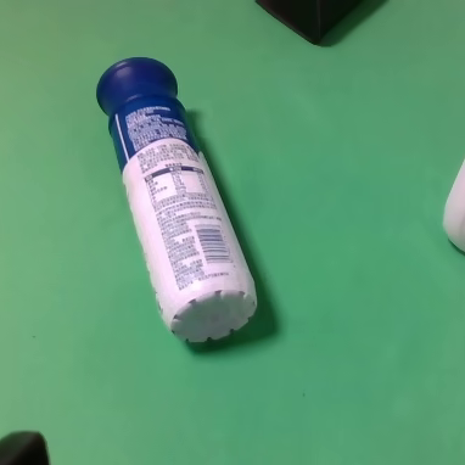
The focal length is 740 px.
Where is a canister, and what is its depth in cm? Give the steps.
Position in the image: (177, 206)
Opposite edges: (131, 214), (214, 183)
Apparent size = sqrt((214 - 131)**2 + (214 - 183)**2) = 89 px
Actual size ~ 4.7 cm
Depth = focal length * actual size / apparent size = 740 * 4.7 / 89 = 39.1 cm
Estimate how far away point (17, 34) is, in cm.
51.9
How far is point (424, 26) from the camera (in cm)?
53.1
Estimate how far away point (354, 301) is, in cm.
41.0
